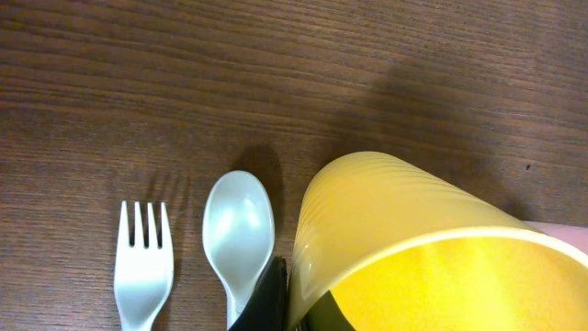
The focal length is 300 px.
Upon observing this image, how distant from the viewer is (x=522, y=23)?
0.165 metres

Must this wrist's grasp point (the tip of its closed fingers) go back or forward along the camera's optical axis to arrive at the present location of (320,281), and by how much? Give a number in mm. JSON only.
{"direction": "back", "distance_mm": 26}

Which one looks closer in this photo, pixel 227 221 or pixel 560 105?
pixel 227 221

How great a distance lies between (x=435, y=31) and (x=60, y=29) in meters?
0.182

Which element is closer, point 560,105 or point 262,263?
point 262,263

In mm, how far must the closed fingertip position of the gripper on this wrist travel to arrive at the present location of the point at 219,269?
57

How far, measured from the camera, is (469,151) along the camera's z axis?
16.5cm

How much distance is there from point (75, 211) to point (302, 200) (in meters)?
0.107

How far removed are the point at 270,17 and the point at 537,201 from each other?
182 millimetres

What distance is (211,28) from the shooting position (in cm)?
14.2

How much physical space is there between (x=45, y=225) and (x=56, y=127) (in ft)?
0.149

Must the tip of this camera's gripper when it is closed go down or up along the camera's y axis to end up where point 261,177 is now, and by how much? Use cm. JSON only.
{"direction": "up", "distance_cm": 2.8}

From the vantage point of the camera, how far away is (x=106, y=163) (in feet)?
0.453

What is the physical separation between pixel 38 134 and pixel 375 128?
0.525 feet

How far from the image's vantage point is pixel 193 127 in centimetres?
14.3

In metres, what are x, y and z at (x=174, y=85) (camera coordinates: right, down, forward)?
(-0.058, -0.039, 0.141)

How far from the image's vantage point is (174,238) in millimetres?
144

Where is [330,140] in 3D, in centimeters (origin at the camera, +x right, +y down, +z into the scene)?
(1.8, -1.4, 15.3)

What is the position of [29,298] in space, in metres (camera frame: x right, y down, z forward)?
(-0.123, 0.061, 0.137)

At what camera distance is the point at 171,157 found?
142 millimetres

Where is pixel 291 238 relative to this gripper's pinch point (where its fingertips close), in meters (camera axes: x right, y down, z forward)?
(-0.001, 0.003, 0.058)

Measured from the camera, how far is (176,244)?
0.145m

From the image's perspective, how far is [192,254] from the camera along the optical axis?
0.479ft

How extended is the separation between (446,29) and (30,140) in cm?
21.1
